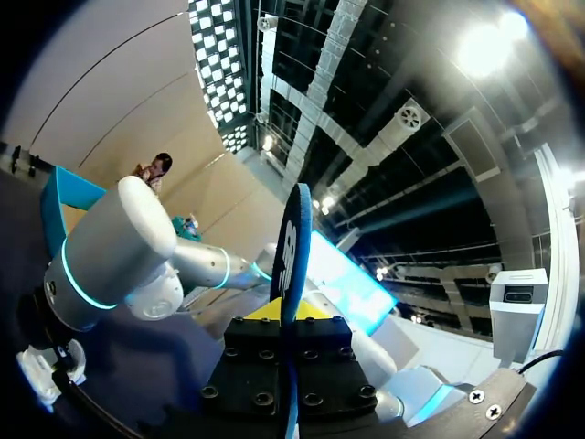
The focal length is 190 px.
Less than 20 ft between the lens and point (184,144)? yes
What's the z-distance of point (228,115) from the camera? 20.9 ft
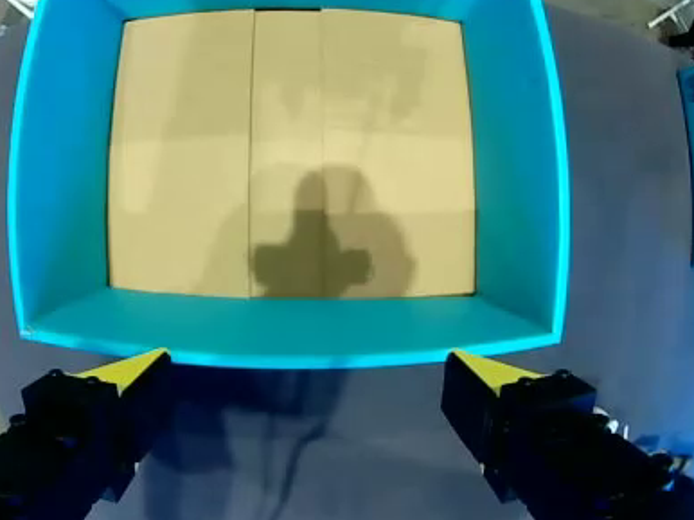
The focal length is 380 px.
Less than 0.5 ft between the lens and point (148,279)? no
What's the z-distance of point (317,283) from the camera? 1.1 ft
